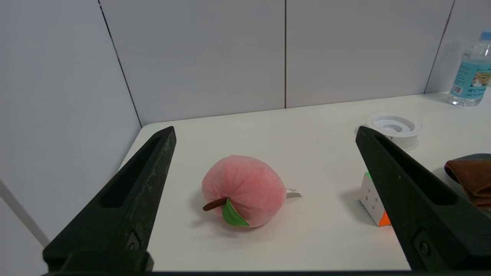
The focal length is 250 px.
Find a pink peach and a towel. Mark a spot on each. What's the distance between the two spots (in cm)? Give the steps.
Pink peach: pixel (243, 190), depth ~ 32.4 cm
Towel: pixel (470, 177), depth ~ 34.8 cm
Difference in the image plane ~ 32.2 cm
Depth difference = 34.8 - 32.4 = 2.4 cm
Distance = sqrt(difference in the image plane**2 + depth difference**2) = sqrt(32.2**2 + 2.4**2) = 32.3 cm
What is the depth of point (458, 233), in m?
0.07
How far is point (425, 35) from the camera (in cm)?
60.9
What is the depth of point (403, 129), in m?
0.50
